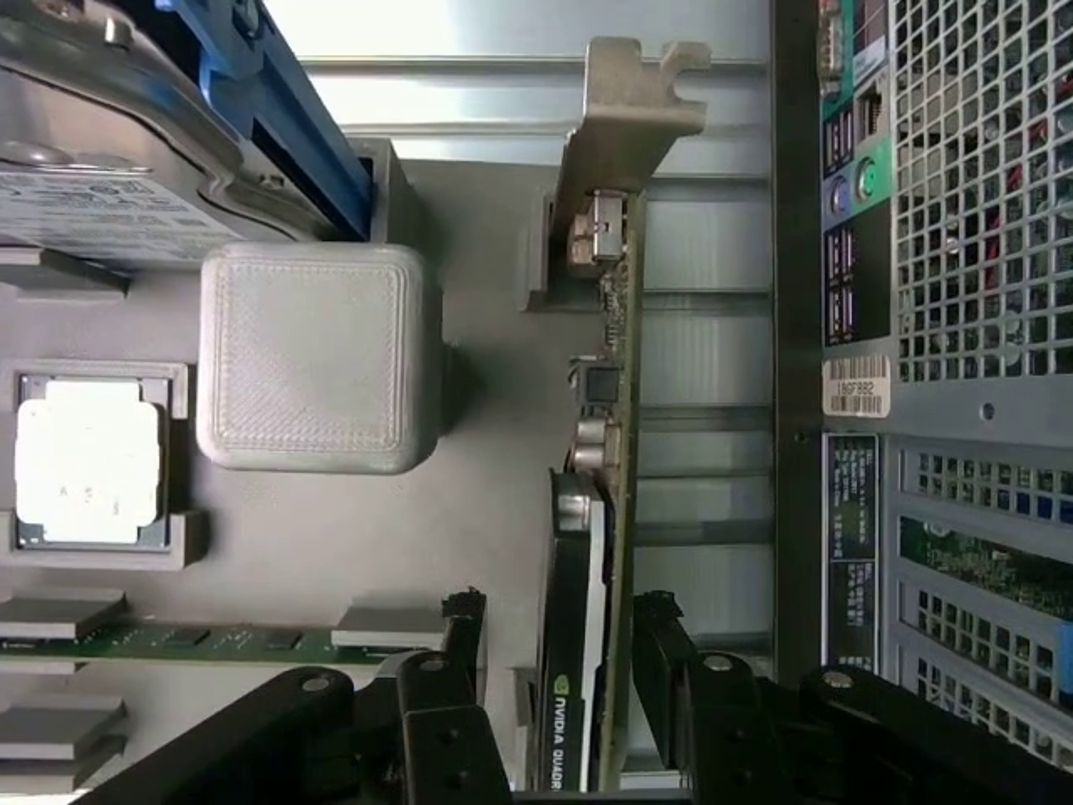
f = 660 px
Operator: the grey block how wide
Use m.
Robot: Roughly 0.029 m.
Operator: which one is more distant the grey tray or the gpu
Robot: The grey tray.
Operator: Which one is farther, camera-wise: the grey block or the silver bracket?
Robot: The silver bracket.
